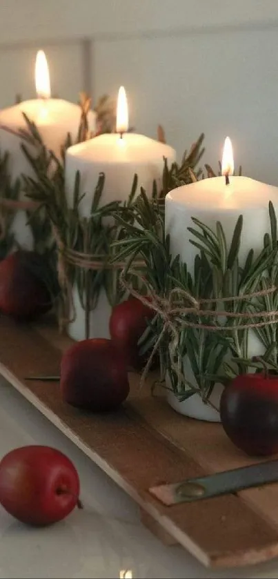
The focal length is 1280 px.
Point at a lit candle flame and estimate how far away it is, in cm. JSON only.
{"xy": [122, 112], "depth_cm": 84.6}
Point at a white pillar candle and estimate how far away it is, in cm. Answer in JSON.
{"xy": [117, 186], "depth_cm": 81.1}
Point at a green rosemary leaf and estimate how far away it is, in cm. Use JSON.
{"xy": [221, 245], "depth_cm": 71.9}
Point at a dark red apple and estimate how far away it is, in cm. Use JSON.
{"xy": [94, 375], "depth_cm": 74.1}
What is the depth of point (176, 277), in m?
0.737
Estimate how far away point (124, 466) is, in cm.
69.3
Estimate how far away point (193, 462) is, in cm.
70.1
